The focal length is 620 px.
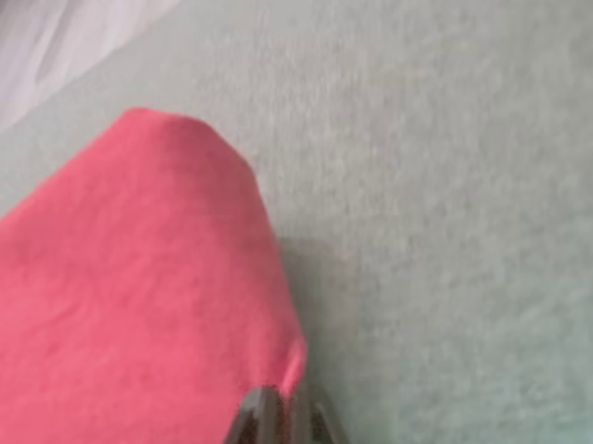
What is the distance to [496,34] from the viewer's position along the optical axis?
152mm

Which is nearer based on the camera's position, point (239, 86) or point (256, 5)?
point (239, 86)

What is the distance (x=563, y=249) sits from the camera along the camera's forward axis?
10.9 cm

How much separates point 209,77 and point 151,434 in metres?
0.15

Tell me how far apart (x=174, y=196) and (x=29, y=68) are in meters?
1.96

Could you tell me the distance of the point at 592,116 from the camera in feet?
0.40

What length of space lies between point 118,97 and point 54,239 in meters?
0.16

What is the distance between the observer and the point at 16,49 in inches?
80.87

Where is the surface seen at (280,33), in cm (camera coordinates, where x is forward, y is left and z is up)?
(21.6, 0.6, 5.9)

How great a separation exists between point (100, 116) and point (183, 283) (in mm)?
177

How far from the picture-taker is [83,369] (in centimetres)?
11.3

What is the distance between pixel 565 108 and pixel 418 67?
43 mm

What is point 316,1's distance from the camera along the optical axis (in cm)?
21.4

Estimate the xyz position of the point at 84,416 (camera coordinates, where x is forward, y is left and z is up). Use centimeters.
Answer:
(10.8, 3.9, -3.5)

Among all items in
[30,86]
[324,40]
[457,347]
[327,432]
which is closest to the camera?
[327,432]

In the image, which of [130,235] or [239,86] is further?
[239,86]

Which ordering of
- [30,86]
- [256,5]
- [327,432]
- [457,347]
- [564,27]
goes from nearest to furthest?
1. [327,432]
2. [457,347]
3. [564,27]
4. [256,5]
5. [30,86]

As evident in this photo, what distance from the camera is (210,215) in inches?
4.67

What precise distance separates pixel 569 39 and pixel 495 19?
2.2cm

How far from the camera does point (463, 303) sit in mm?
114

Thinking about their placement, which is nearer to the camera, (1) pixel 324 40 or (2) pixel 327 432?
(2) pixel 327 432

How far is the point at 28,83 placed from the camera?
70.77 inches

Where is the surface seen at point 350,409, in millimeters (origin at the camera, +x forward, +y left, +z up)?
(113, -10, -35)
